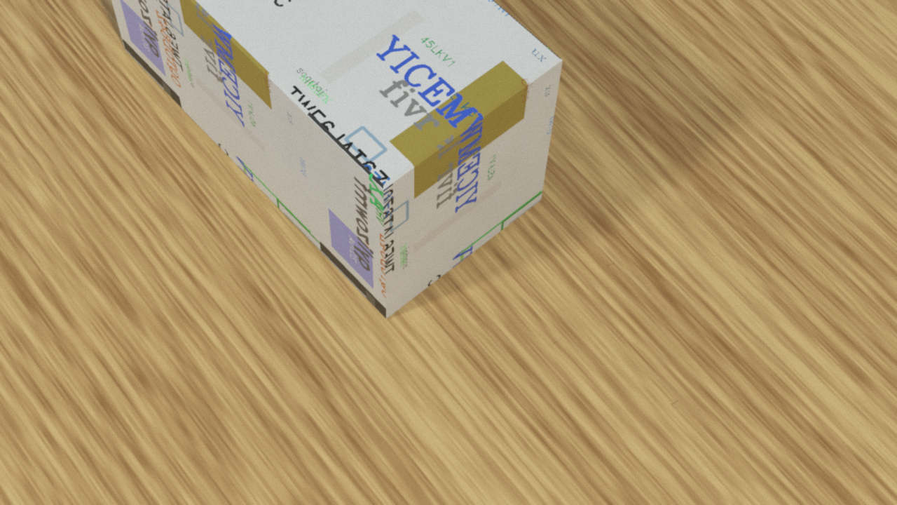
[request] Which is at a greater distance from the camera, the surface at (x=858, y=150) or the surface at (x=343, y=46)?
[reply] I think the surface at (x=858, y=150).
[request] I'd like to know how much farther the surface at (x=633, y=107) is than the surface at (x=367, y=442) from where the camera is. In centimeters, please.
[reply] It's 6.0 cm farther away.
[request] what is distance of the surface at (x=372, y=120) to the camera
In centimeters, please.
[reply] Somewhere near 36.1 cm.
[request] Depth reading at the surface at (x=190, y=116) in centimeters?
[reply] I'd estimate 44.4 cm.
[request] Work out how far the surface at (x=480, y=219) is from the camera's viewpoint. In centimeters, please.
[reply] Somewhere near 41.0 cm.
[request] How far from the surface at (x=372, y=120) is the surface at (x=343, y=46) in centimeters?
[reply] Straight line: 2.5 cm.
